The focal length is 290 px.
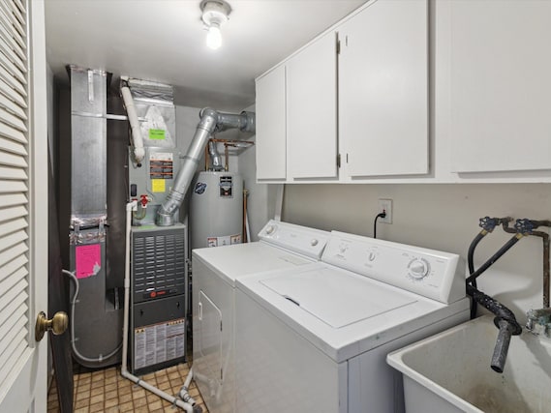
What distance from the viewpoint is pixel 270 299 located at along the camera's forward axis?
45.3 inches

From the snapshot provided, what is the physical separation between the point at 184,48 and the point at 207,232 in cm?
142

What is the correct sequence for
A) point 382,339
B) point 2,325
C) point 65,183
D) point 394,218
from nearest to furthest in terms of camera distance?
point 2,325 < point 382,339 < point 394,218 < point 65,183

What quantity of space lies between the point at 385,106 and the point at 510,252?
75 centimetres

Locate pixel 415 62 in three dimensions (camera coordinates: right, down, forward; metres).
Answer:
(0.53, -0.54, 1.12)

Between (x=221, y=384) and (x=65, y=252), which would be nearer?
(x=221, y=384)

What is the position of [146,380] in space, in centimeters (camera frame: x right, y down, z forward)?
(-95, 128, 215)

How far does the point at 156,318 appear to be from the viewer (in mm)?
2242

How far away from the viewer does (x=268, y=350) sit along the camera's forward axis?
1.14 m

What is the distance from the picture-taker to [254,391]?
1262 millimetres

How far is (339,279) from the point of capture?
4.54 feet

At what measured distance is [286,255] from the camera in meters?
1.83

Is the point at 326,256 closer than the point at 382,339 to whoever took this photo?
No

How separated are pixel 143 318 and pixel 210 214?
0.96 m

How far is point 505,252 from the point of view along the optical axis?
1093 millimetres

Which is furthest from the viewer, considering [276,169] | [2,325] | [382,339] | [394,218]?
[276,169]

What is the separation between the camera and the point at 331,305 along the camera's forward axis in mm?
1101

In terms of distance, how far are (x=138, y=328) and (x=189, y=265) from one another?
2.14 ft

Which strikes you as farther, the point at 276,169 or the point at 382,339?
the point at 276,169

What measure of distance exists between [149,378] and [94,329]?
549 millimetres

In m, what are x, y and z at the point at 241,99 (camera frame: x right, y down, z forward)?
(-0.32, -1.01, 2.78)

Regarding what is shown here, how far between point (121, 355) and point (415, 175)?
2430 mm

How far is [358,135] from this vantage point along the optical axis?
1.36 metres
